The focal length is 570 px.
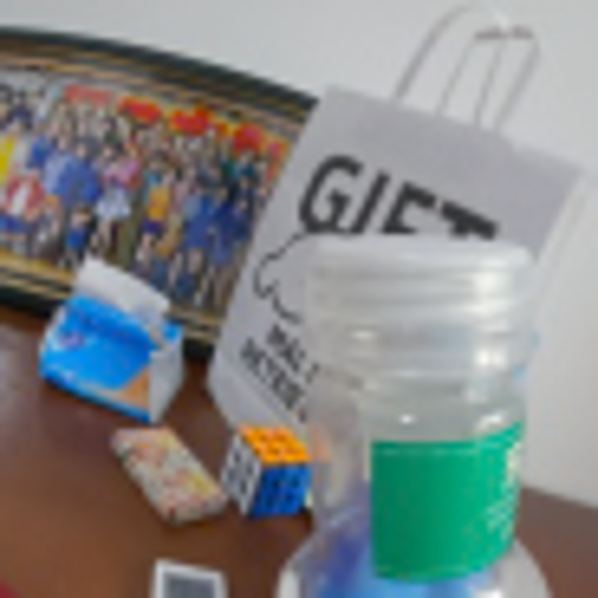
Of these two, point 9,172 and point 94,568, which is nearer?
point 94,568

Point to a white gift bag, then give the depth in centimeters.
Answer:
[412, 198], 43.8 centimeters

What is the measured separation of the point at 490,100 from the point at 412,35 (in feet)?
0.454

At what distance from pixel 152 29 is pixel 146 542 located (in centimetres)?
61.3

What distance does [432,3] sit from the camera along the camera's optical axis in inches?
26.47

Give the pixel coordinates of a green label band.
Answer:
[445,510]

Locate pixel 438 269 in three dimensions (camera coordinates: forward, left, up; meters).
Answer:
(0.077, -0.019, 0.004)

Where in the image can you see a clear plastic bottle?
[412, 542]

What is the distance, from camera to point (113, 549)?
349mm

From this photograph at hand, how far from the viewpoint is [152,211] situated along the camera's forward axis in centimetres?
67.2

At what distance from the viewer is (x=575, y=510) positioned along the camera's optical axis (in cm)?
80.7

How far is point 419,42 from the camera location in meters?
0.686

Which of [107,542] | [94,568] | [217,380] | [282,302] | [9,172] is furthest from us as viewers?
[9,172]

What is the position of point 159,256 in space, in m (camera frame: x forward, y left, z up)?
(0.679, 0.170, 0.058)

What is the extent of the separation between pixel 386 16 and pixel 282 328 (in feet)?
1.467

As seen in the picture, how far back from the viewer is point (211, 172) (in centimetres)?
67.7

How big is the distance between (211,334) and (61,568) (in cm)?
39.9

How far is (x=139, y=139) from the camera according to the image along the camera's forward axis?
66.3cm

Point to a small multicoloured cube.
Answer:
(276, 471)

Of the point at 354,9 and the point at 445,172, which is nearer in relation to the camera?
the point at 445,172

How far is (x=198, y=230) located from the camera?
68.2 centimetres
